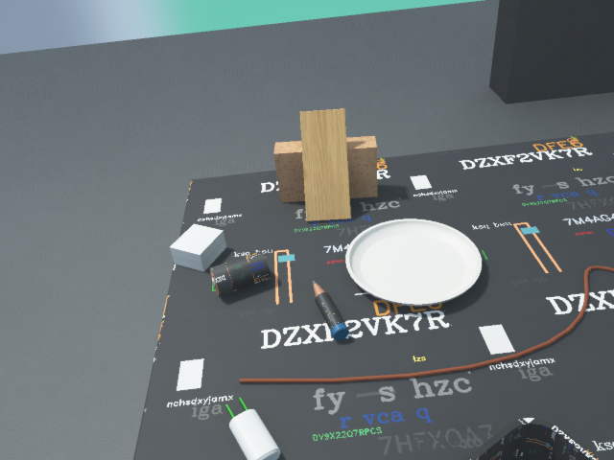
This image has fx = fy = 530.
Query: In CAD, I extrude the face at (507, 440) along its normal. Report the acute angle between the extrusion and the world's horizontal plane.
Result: 1 deg
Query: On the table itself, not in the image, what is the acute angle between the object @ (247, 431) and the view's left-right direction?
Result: 59 deg
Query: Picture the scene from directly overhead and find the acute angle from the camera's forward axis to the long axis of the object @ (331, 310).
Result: 15 deg
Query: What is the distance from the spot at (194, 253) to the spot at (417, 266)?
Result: 25.8 centimetres
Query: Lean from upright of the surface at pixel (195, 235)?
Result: 90 deg
